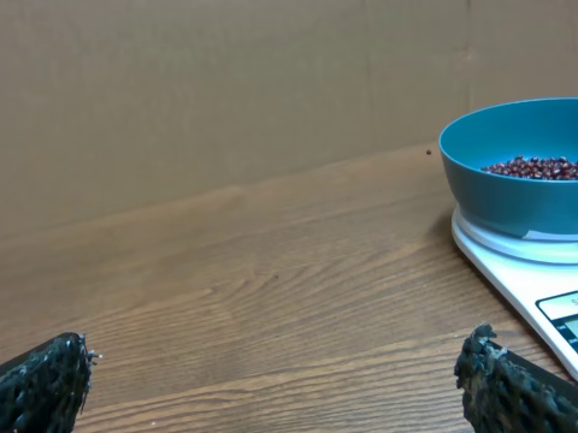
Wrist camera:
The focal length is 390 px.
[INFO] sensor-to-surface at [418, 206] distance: 45.4 centimetres
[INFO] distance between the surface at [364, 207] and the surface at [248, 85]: 24.1 centimetres
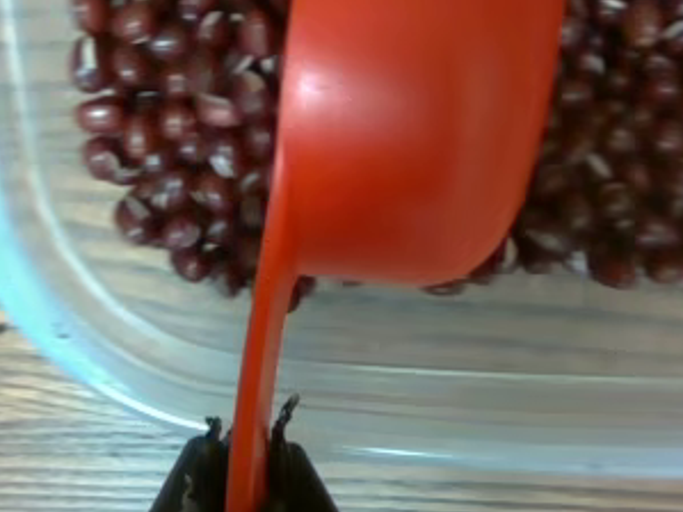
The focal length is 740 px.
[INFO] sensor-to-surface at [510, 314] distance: 17.7 centimetres
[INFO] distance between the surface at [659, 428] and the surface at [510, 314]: 4.7 centimetres
